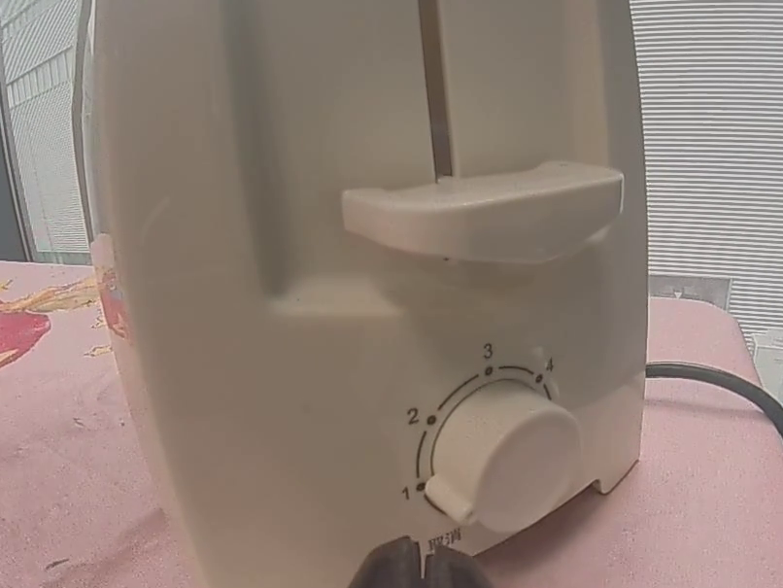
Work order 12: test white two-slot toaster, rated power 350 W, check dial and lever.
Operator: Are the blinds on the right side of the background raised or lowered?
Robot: Lowered
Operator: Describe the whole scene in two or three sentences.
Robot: A pale, cream-coloured appliance that looks like a toaster stands on a pink cloth, with a lever and a numbered dial facing the camera. A dark cord runs off to the right, and there are window blinds in the background. The dark tips of a gripper show at the bottom edge.
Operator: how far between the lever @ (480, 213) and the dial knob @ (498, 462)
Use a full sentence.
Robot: The vector from the lever @ (480, 213) to the dial knob @ (498, 462) has a length of 1.9 inches.
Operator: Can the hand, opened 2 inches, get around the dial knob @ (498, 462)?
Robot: Yes
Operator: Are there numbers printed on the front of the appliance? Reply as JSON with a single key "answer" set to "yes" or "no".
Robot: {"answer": "yes"}
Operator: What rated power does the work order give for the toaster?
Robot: 350 W
